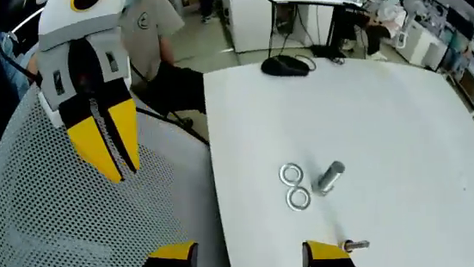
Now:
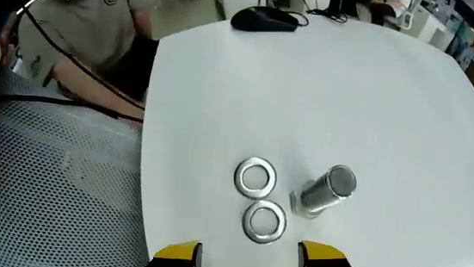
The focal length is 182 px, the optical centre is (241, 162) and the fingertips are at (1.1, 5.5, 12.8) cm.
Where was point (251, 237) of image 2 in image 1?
[291, 207]
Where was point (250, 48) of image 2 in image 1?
[278, 90]
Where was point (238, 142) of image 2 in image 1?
[276, 152]
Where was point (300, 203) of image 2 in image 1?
[318, 187]
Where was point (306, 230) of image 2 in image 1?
[321, 203]
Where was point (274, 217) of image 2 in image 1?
[304, 196]
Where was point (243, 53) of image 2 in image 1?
[274, 94]
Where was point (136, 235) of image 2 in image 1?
[203, 216]
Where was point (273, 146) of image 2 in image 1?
[300, 157]
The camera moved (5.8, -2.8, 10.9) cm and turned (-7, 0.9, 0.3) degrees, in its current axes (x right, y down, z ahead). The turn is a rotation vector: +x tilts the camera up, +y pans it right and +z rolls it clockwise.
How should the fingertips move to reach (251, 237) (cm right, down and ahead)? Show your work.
Match in image 1: (291, 207)
Lens distortion: small
Without the rotation = (291, 207) rotated by (7, -0.9, -0.3) degrees = (287, 184)
Disparity in y = 184 − 237 = -53 px
Pixels from centre = 184 − 162 = 22 px
Depth = (focal length × move down − pixels from centre × move ahead) / disparity = (182 × (-2.8) − 22 × 10.9) / (-53) = (-509.6 − 239.8) / (-53) = -749.4 / (-53) = 14.1 cm
Right of the camera ≈ 0.8 cm
Down from the camera ≈ 6.2 cm
Offset = (right, down, depth) − fingertips = (0.8, 6.2, 14.1) − (1.1, 5.5, 12.8) = (-0.3, 0.7, 1.3) cm
Would closing now pinch that exact spot? maybe
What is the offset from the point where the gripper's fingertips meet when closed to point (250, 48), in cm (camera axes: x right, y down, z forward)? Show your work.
Match in image 1: (278, 90)
Lens distortion: too large to triangulate
Depth ≈ 22.5 cm
Right of the camera ≈ 1.3 cm
Down from the camera ≈ -16.4 cm
Offset = (right, down, depth) − fingertips = (1.3, -16.4, 22.5) − (1.1, 5.5, 12.8) = (0.2, -21.9, 9.7) cm
Would closing now pinch that exact spot? no
